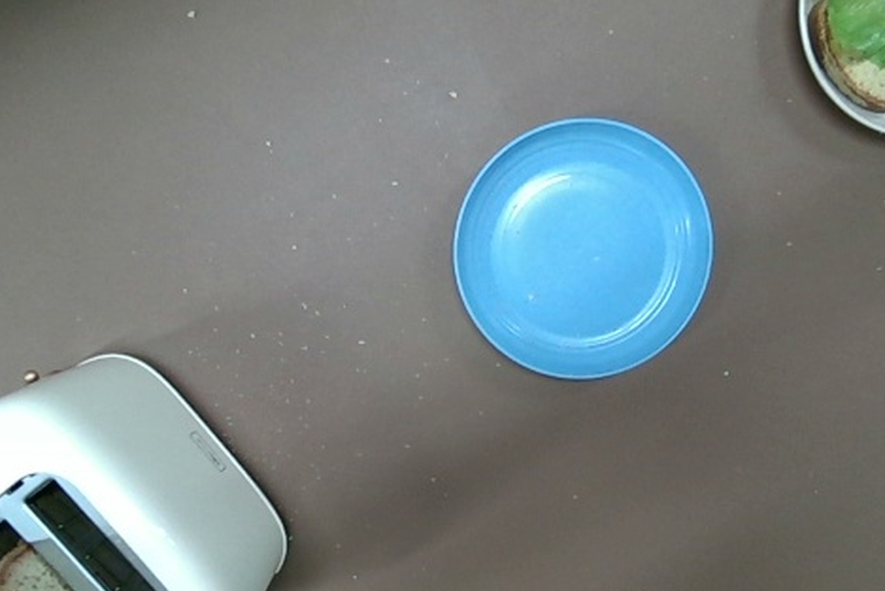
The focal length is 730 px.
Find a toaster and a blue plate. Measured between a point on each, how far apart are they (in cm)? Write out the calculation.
Toaster: pixel (91, 465), depth ≈ 44.4 cm
Blue plate: pixel (582, 233), depth ≈ 57.0 cm
Difference in the image plane ≈ 36.0 cm
Depth difference = 57.0 - 44.4 = 12.6 cm
Distance = sqrt(difference in the image plane^2 + depth difference^2) = sqrt(36.0^2 + 12.6^2) = 38.1 cm
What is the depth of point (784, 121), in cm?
56.8
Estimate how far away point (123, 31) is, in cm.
55.2
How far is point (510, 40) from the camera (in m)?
0.56
